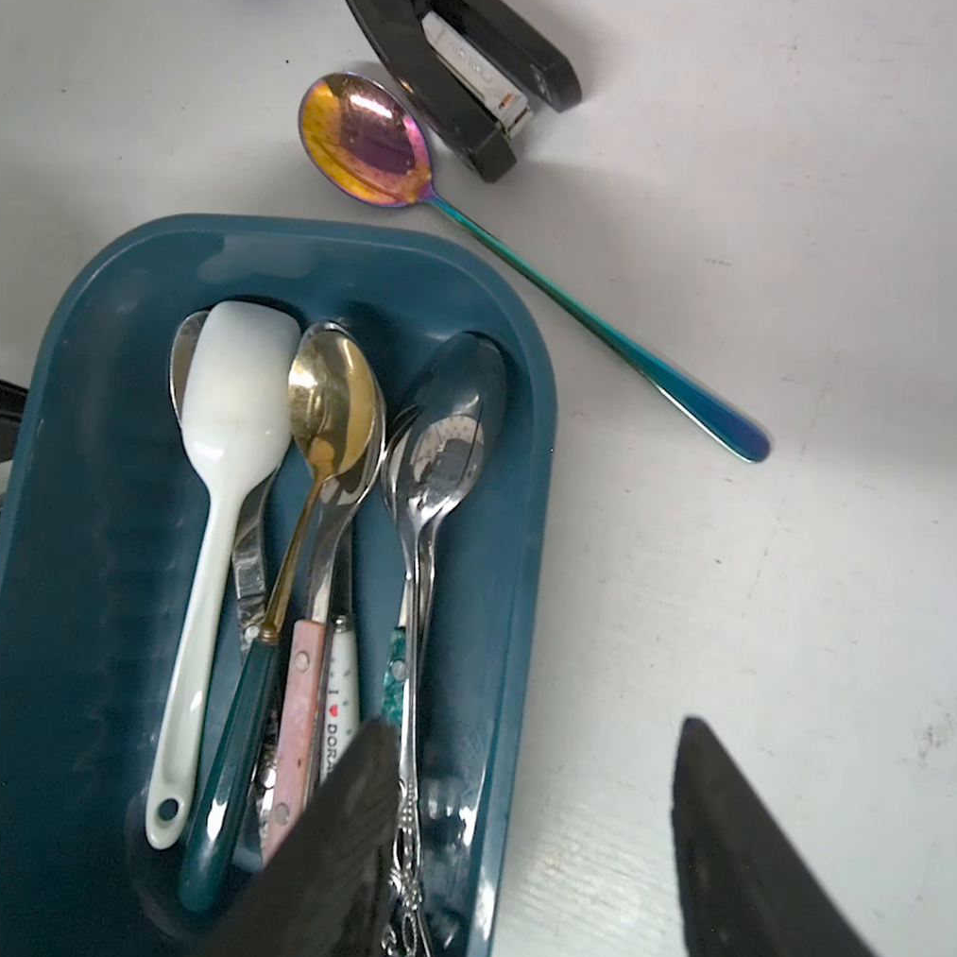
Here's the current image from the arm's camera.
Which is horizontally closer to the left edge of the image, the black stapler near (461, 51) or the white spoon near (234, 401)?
the white spoon
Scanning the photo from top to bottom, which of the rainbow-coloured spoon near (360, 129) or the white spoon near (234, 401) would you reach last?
the white spoon
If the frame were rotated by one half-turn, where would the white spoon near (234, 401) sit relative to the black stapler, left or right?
right
